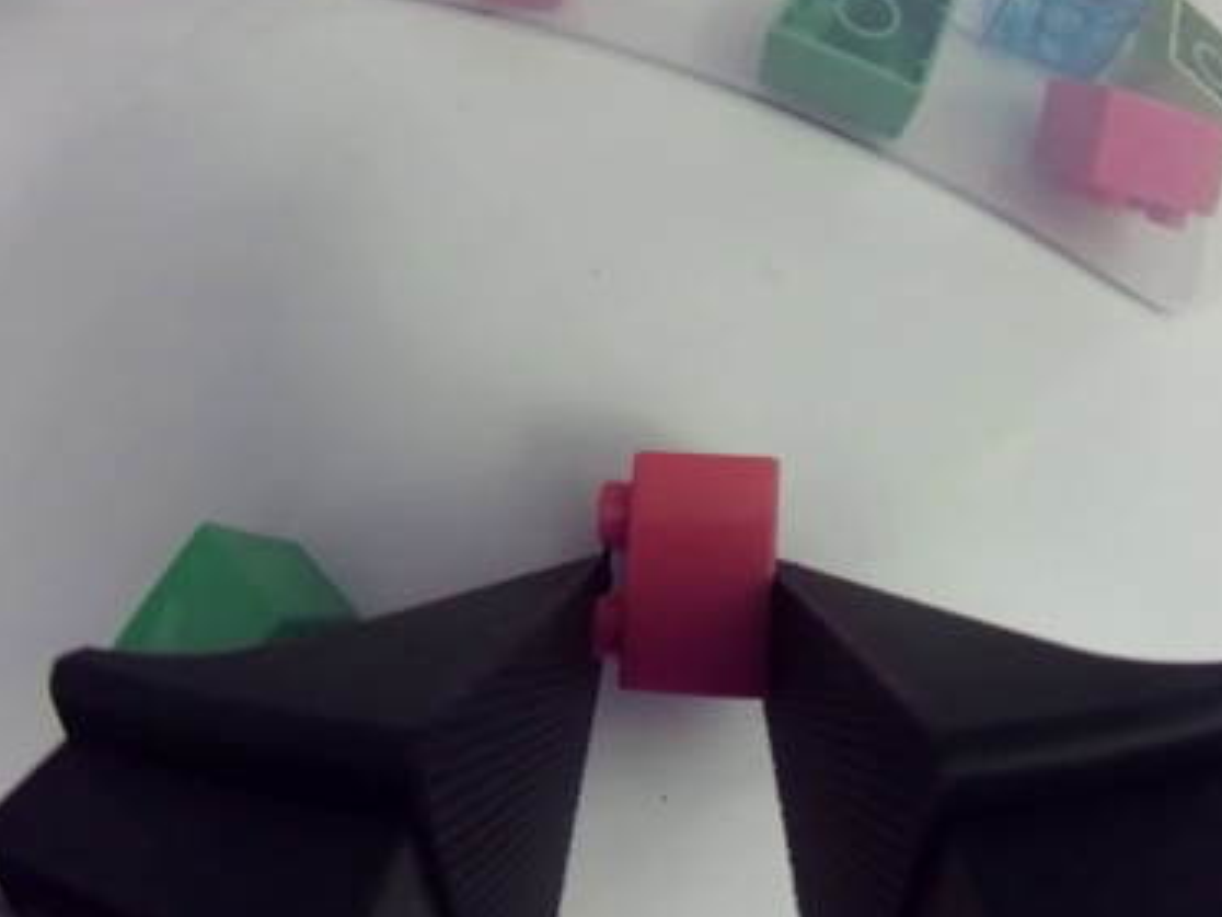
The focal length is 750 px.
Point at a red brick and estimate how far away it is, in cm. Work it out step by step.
Location: (694, 576)
Opposite edges: (679, 695), (692, 455)
Apparent size = sqrt((692 - 679)^2 + (695 - 455)^2) = 240 px
Physical size ≈ 3.3 cm
Depth = focal length * physical size / apparent size = 750 * 3.3 / 240 = 10.3 cm
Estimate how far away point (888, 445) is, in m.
0.132
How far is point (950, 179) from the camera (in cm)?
14.6
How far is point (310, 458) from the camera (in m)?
0.124
